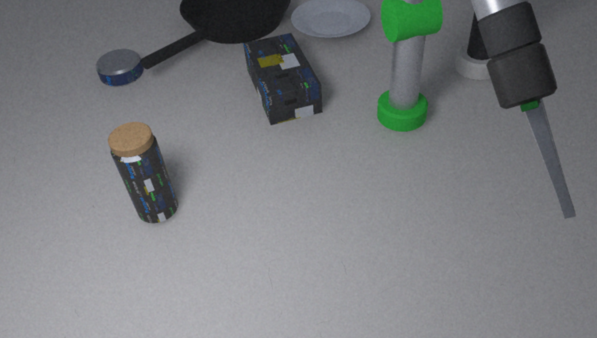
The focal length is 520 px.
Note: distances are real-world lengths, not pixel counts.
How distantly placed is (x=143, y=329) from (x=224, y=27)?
69.7 centimetres

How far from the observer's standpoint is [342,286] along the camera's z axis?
0.674 meters

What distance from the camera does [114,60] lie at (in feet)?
3.321

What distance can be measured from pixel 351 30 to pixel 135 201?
1.912 feet

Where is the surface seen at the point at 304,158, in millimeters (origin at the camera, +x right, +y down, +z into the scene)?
(9, -17, 842)

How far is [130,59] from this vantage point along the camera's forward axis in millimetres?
1013

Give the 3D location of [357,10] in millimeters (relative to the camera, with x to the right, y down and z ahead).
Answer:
(128, -341, 1128)

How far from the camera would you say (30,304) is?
2.254 feet

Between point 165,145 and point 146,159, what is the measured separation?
20.9 centimetres

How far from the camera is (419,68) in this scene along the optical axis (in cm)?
80.3

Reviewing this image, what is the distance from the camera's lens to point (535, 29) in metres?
0.483

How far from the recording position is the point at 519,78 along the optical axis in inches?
17.82

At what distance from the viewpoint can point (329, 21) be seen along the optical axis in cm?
112.1

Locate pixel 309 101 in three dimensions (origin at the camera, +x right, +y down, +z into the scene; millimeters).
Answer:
(19, -115, 891)

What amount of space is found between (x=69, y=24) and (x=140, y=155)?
68.2 cm

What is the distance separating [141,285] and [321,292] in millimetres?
238

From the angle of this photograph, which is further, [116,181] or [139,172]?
[116,181]

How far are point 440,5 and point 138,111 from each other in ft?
1.810

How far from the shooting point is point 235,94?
3.183 ft

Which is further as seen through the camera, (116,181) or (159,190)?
(116,181)
